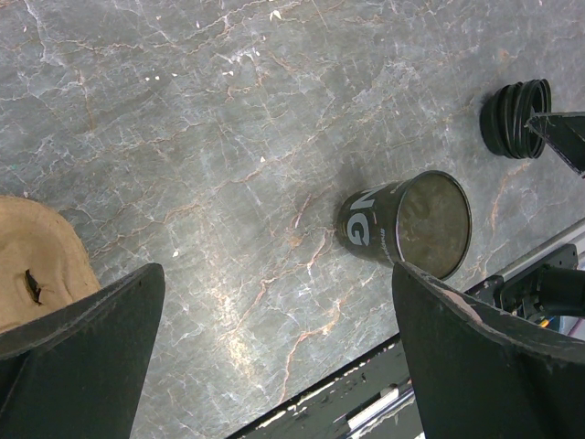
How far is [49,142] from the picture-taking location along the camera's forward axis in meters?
0.256

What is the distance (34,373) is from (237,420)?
0.297m

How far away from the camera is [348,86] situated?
38.4 cm

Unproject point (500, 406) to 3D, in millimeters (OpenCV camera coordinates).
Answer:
(40, 36, 76)

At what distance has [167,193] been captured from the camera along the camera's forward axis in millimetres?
297

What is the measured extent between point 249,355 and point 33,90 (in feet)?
0.834

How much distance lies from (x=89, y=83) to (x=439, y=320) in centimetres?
27.1

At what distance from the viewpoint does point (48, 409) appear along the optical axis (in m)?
0.073

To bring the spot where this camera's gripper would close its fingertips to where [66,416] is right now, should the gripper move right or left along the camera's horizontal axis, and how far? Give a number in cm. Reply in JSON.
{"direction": "left", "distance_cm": 4.0}

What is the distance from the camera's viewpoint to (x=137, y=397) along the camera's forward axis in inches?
4.68

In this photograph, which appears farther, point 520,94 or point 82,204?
point 520,94

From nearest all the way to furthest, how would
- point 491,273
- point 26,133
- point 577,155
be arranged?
point 26,133, point 577,155, point 491,273

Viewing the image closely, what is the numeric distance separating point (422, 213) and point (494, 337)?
0.238m

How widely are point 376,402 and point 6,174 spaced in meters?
0.383

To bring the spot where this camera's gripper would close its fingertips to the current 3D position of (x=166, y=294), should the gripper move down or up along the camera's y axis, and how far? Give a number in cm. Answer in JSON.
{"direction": "down", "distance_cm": 3.8}

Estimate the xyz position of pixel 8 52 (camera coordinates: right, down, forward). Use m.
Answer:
(-0.180, -0.106, 0.244)

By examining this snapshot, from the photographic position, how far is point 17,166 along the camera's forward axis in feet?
0.811

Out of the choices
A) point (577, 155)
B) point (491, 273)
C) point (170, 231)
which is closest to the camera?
point (170, 231)

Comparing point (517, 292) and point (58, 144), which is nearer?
point (58, 144)

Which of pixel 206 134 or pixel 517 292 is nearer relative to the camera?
pixel 206 134

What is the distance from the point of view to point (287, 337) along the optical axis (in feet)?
1.160

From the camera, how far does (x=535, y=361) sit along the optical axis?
6.6 centimetres

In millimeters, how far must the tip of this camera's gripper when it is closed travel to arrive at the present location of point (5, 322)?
172

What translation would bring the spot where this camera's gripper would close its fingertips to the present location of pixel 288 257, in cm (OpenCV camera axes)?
(0.2, 1.5, 20.3)

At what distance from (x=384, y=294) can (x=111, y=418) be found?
1.127ft

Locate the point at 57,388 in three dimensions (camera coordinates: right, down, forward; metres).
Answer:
(-0.046, 0.033, 0.076)

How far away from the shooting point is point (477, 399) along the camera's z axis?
0.085 meters
